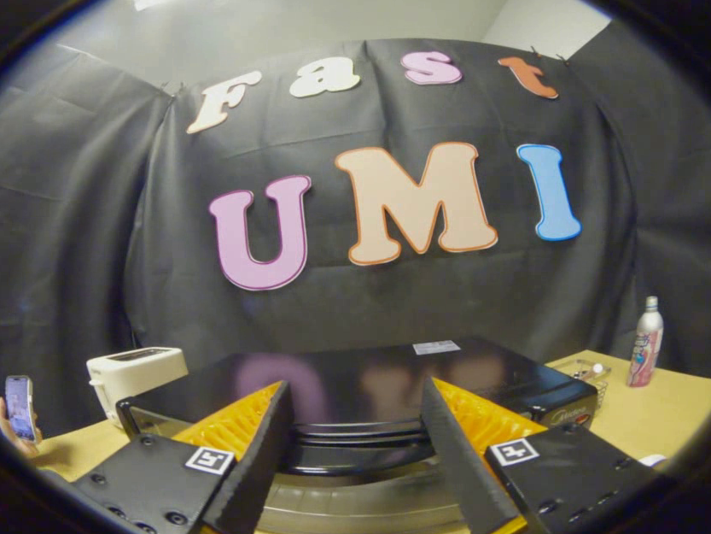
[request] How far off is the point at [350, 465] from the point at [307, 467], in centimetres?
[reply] 2.1 cm.
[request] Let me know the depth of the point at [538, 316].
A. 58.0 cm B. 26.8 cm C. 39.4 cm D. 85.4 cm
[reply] A.
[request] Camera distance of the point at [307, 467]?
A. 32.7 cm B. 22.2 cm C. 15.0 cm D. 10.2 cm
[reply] D.
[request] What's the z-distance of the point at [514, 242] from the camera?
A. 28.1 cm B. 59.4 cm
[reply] B.
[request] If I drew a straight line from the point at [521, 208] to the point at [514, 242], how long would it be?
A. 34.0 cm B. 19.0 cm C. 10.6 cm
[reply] C.
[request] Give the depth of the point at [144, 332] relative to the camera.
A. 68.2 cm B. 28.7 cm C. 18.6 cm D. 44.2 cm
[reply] A.
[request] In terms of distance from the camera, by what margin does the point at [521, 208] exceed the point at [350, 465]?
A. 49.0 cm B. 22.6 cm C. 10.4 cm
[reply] A.
